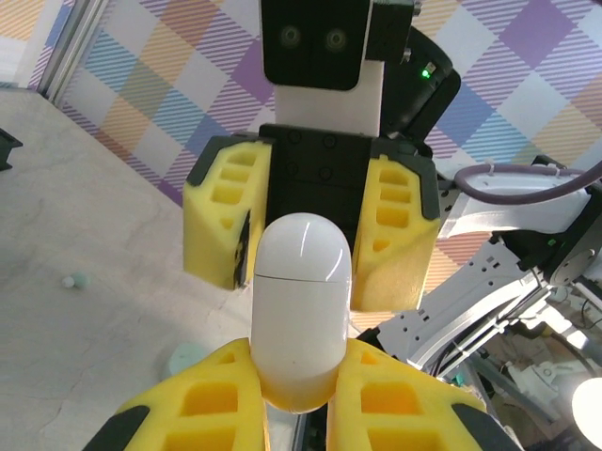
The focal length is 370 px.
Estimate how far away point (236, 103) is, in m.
0.744
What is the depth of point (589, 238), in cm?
38.0
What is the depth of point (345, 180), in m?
0.171
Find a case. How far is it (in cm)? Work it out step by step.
Pixel: (301, 301)
Opposite edges: (296, 412), (305, 214)
Apparent span = sqrt((305 - 296)**2 + (412 - 214)**2) = 198 px
Physical span ~ 4.3 cm
Depth = focal length * physical span / apparent span = 370 * 4.3 / 198 = 8.0 cm
